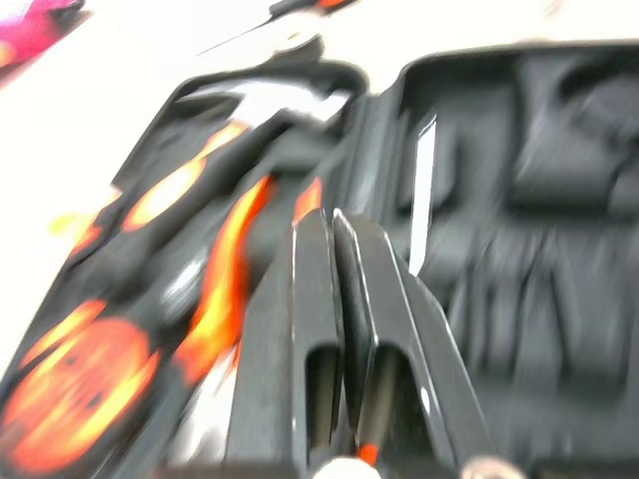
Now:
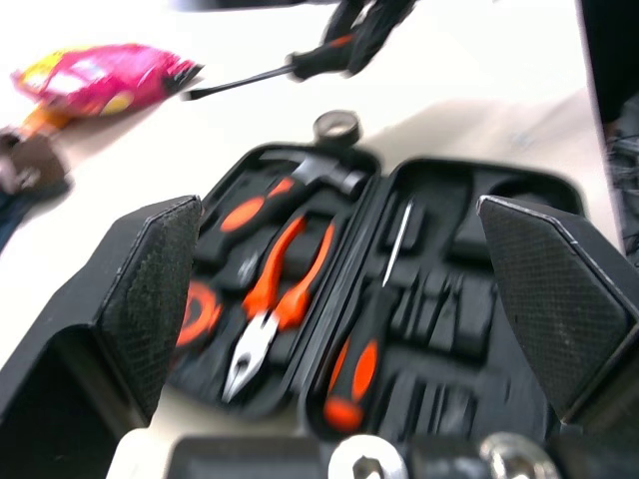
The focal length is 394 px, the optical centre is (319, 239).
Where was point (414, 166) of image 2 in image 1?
[425, 68]
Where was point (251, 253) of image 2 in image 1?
[194, 252]
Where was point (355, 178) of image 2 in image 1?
[338, 102]
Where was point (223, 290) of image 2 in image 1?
[158, 324]
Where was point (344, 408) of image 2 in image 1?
out of view
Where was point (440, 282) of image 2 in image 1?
[515, 254]
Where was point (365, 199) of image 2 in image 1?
[359, 132]
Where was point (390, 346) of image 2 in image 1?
hidden
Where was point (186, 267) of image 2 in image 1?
on the gripper
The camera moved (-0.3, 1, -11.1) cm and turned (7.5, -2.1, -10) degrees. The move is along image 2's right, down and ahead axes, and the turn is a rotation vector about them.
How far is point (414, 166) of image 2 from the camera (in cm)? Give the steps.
Match in image 1: (425, 68)
Lens distortion: small
Without the rotation = (425, 68) rotated by (-7.5, 2.1, 10) degrees = (459, 146)
Shift in x = 459 - 414 = 45 px
Pixels from centre = 459 - 319 = 140 px
Depth = (focal length × move right - pixels from centre × move ahead) / shift = (394 × (-0.3) - 140 × (-11.1)) / 45 = (-118.2 - (-1554)) / 45 = 1435.8 / 45 = 31.9 cm
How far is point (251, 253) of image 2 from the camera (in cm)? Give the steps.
Match in image 1: (194, 252)
Lens distortion: small
Without the rotation = (194, 252) rotated by (-7.5, 2.1, 10) degrees = (204, 283)
Shift in x = 204 - 251 = -47 px
Pixels from centre = 204 - 319 = -115 px
Depth = (focal length × move right - pixels from centre × move ahead) / shift = (394 × (-0.3) - (-115) × (-11.1)) / (-47) = (-118.2 - 1276.5) / (-47) = -1394.7 / (-47) = 29.7 cm
